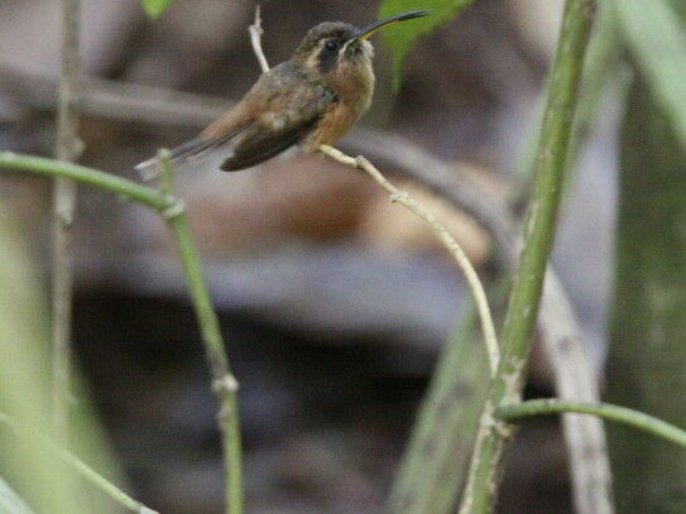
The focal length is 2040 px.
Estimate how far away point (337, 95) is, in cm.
58.6
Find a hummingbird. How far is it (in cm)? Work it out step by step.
Position in the image: (294, 100)
Opposite edges: (143, 178), (426, 14)
Size in the image = sqrt((426 - 143)**2 + (178 - 14)**2) = 327 px
Actual size ~ 9.4 cm
Depth = focal length * actual size / size in the image = 2040 * 9.4 / 327 = 58.6 cm
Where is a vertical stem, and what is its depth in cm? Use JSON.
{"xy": [532, 245], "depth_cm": 55.3}
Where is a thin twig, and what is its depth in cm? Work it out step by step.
Position in the image: (442, 239)
Opposite edges: (324, 145), (498, 360)
Size in the image = sqrt((498 - 324)**2 + (360 - 145)**2) = 277 px
Actual size ~ 7.5 cm
Depth = focal length * actual size / size in the image = 2040 * 7.5 / 277 = 55.2 cm
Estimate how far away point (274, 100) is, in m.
0.584
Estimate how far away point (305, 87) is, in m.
0.589
